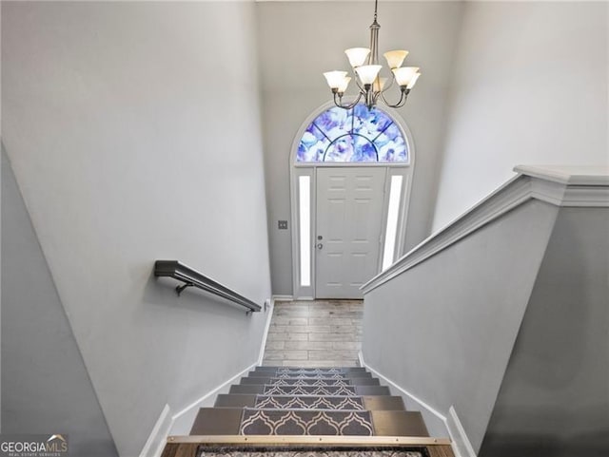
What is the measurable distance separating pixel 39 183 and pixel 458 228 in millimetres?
1293

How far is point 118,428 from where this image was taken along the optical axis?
35.0 inches

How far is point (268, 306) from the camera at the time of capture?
4.25 metres

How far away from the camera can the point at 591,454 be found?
3.33ft

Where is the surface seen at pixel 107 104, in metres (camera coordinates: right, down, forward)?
(-0.55, -0.35, 0.84)

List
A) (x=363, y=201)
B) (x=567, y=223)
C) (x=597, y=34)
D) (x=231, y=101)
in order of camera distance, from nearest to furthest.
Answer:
(x=567, y=223) → (x=597, y=34) → (x=231, y=101) → (x=363, y=201)

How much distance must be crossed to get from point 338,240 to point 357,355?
1.60 meters

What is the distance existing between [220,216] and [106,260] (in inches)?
46.6

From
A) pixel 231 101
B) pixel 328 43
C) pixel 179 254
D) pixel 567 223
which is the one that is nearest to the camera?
pixel 567 223

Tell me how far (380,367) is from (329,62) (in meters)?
3.24

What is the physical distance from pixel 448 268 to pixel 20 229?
1.39 m

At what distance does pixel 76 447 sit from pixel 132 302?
1.27 feet

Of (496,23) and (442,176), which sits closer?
(496,23)

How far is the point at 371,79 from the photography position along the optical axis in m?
1.91

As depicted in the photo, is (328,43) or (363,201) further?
(363,201)

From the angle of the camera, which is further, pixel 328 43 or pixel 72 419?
pixel 328 43

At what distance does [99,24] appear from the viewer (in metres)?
0.80

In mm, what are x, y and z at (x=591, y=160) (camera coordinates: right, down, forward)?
(1603, -383, 1682)

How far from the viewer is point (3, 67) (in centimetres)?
54

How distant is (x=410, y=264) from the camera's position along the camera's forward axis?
1.78 meters

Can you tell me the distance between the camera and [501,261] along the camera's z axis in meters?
0.90

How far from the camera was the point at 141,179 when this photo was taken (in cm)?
103

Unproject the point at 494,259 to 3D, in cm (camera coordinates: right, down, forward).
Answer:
(59, 10, 94)
